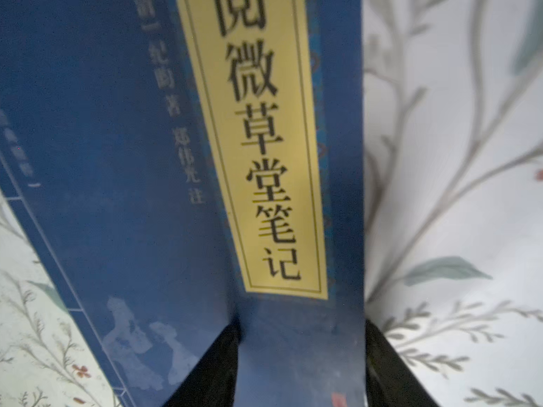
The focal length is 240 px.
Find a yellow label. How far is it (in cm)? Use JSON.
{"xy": [247, 42], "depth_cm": 6.0}
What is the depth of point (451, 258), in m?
0.081
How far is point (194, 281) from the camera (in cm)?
9.1
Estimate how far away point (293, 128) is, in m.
0.065
